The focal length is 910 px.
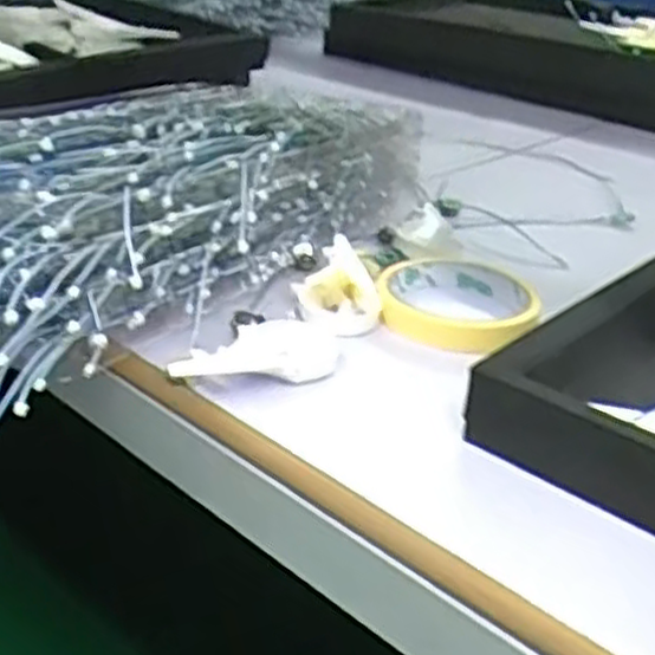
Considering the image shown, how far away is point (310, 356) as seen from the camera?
17.64 inches

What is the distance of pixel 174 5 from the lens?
3.553 ft

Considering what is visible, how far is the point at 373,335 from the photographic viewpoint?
0.489m

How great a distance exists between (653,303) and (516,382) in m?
0.138

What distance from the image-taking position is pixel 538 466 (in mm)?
388

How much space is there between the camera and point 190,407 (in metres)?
0.428

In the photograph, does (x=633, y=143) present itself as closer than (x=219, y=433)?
No

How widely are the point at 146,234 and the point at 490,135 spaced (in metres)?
0.483

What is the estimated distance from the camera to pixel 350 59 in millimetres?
1081

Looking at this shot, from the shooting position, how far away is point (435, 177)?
2.387 feet

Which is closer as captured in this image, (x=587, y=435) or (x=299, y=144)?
(x=587, y=435)

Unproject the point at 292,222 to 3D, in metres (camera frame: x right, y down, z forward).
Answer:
(-0.021, -0.064, 0.556)

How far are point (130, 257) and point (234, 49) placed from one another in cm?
52.1

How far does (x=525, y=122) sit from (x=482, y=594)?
64.3 centimetres

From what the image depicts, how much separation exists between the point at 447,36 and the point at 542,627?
74.9 cm

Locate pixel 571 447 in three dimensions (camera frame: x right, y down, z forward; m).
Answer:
(0.099, 0.049, 0.375)

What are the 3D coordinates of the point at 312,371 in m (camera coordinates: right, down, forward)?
(-0.007, 0.022, 0.442)

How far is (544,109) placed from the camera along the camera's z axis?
3.011 feet

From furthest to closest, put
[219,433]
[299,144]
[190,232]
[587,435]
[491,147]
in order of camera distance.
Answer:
[491,147] → [299,144] → [190,232] → [219,433] → [587,435]

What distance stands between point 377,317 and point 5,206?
200 millimetres

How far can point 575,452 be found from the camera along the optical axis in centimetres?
37.5

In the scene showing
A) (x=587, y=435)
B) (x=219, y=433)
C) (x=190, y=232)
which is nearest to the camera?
(x=587, y=435)

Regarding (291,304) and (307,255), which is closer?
(291,304)
